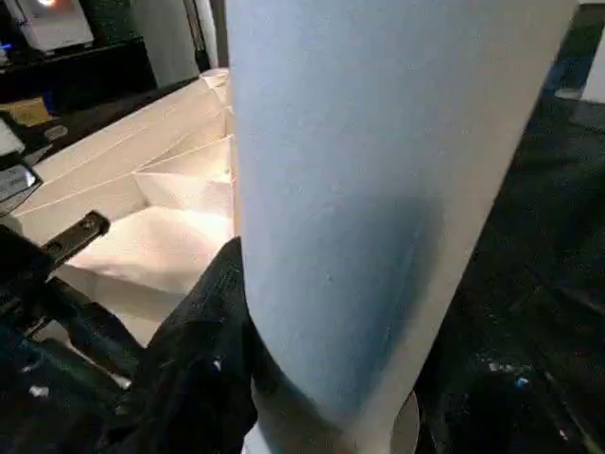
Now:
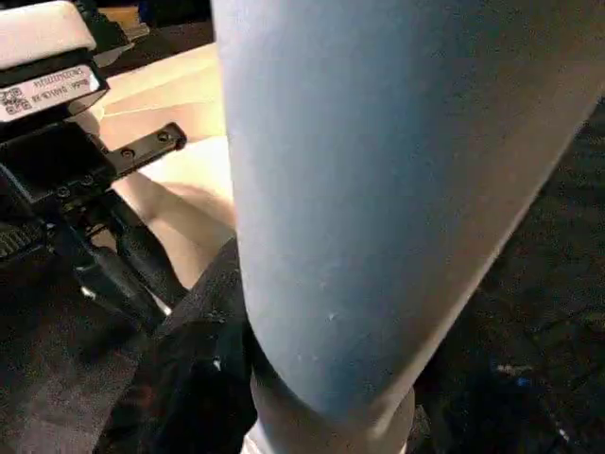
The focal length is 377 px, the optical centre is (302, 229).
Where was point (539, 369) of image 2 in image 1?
on the gripper
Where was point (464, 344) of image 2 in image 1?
on the gripper
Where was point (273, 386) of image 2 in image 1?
on the gripper
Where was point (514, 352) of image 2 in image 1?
on the gripper
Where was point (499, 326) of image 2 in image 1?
on the gripper
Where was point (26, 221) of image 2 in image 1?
out of view
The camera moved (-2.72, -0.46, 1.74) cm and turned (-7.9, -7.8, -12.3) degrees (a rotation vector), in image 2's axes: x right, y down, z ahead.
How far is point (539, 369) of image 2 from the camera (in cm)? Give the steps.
In image 1: it moves with the camera, so can't triangulate
Depth ~ 6.0 cm
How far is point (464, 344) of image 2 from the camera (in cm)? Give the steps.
In image 1: it moves with the camera, so can't triangulate
Depth ~ 6.9 cm
